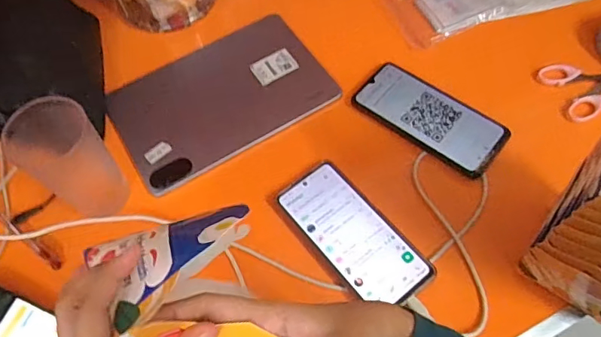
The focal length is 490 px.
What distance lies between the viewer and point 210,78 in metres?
0.610

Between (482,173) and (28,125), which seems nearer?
(28,125)

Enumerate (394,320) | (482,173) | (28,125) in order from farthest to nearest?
1. (482,173)
2. (28,125)
3. (394,320)

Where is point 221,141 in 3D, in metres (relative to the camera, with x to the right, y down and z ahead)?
(-0.091, -0.031, 0.569)

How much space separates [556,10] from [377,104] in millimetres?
277

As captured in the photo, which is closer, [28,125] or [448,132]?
[28,125]

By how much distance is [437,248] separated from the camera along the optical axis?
0.495m

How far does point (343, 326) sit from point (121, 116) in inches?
16.78

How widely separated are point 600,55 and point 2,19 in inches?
26.97

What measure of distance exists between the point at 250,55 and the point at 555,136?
0.377 metres

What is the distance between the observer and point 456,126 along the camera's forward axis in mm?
550

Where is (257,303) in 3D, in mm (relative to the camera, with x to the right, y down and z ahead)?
(-24, 76, 276)

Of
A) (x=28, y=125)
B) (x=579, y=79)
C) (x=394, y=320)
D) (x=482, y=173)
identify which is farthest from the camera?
(x=579, y=79)

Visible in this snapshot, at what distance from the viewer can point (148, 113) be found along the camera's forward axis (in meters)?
0.590

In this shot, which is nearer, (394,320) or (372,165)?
(394,320)

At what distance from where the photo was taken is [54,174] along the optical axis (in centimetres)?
48.6

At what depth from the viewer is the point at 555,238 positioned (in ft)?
1.269

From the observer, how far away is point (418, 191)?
1.729 ft

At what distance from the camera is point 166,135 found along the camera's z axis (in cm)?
57.4

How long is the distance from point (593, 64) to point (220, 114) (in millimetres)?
454

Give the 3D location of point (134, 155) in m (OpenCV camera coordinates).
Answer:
(-0.191, -0.015, 0.562)

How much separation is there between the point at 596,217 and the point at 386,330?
0.555 feet

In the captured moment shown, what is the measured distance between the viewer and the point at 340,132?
556 millimetres
